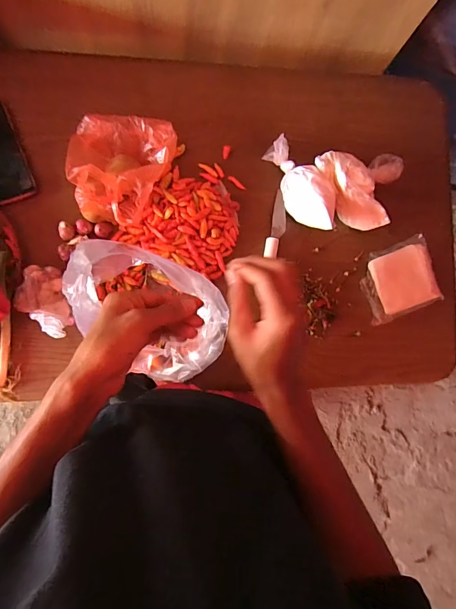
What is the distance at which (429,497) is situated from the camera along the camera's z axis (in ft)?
4.875

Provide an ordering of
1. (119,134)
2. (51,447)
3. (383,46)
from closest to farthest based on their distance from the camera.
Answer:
(51,447), (119,134), (383,46)

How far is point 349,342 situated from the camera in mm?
702

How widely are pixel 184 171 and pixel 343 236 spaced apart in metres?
0.321

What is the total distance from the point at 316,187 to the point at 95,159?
385 millimetres

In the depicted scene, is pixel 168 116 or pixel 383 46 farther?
pixel 383 46

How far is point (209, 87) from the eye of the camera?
72.6 cm

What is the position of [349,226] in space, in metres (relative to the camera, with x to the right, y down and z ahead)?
(0.227, -0.145, 0.709)

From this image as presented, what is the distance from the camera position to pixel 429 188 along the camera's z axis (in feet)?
2.500

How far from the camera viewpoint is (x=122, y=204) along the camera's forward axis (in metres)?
0.626

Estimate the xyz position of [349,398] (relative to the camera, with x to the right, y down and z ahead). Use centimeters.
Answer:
(47.3, 36.8, 146.1)

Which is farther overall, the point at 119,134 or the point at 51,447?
the point at 119,134

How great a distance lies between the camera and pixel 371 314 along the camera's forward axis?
0.709 meters

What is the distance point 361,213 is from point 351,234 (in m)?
0.056

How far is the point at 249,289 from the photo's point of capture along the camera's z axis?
0.348 m

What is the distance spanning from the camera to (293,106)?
72.7cm

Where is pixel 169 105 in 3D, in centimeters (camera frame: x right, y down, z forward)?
(-10.7, -36.2, 69.8)

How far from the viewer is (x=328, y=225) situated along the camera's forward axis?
2.107 ft

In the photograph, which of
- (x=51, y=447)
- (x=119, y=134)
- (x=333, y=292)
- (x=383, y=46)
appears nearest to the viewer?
(x=51, y=447)

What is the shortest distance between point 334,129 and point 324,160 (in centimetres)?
11.5

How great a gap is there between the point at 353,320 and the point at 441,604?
1.463 metres

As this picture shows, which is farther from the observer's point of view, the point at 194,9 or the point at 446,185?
the point at 446,185

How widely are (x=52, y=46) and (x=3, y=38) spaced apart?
82mm
